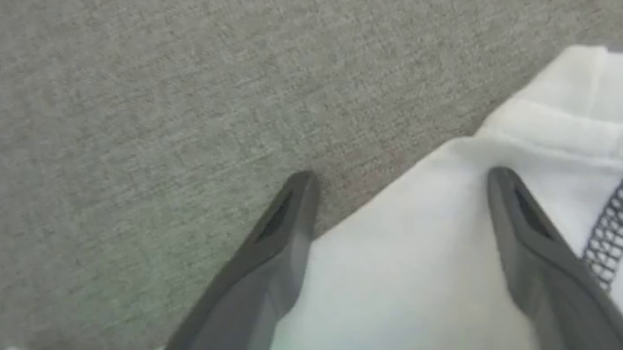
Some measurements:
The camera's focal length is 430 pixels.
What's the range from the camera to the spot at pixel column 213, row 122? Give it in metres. 0.100 m.
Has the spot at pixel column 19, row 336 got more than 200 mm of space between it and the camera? No.
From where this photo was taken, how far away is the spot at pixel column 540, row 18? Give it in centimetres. 8.8 cm.
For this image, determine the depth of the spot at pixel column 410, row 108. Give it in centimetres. 9.2 cm.
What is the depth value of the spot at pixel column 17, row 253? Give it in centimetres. 10.8 cm.
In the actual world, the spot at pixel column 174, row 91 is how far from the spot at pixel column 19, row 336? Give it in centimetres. 6.5 cm.
